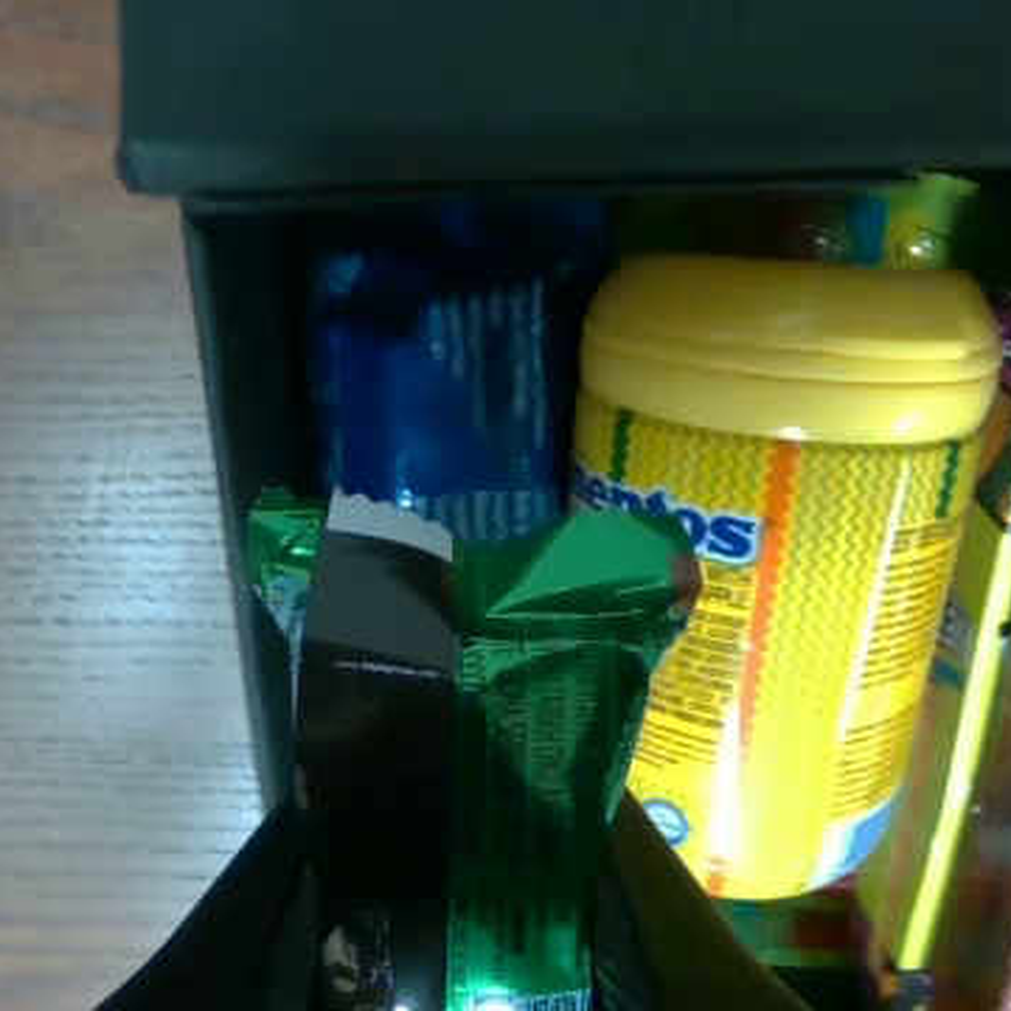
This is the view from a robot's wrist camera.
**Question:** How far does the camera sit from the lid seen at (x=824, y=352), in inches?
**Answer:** 4.2 inches

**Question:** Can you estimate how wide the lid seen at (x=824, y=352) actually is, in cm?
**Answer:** 2.2 centimetres

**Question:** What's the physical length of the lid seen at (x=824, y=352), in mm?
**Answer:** 50 millimetres

